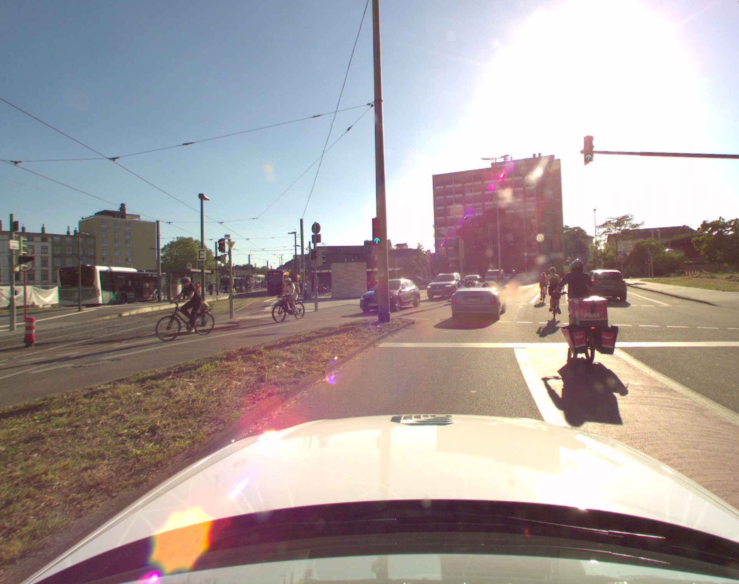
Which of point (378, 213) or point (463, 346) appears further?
point (378, 213)

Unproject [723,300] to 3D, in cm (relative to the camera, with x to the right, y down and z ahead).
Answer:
(1619, 42, 1524)

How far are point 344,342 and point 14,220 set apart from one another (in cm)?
1629

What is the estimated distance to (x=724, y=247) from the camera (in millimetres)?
64606

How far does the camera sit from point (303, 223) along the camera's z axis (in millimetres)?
34952

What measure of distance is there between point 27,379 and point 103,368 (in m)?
1.05

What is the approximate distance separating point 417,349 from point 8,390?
21.7ft

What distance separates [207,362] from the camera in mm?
6800

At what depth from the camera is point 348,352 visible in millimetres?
7116

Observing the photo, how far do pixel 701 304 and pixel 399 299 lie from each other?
13599 millimetres

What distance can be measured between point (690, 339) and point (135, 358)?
12.3 metres

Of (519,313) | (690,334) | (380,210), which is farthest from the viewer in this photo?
(519,313)

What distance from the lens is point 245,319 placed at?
675 inches

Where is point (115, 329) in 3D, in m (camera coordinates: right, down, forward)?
(-9.65, 1.36, 15.98)

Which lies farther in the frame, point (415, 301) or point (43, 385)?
point (415, 301)

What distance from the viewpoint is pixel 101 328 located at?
1660 centimetres

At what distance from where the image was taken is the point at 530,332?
9310 mm

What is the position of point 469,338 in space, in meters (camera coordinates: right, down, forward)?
(2.49, 1.11, 9.00)

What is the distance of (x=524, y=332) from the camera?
31.0 ft

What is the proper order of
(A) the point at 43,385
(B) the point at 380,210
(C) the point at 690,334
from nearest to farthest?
1. (A) the point at 43,385
2. (C) the point at 690,334
3. (B) the point at 380,210

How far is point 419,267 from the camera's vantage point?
48.4 m

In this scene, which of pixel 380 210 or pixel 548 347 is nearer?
pixel 548 347

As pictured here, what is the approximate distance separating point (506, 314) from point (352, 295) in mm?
17520
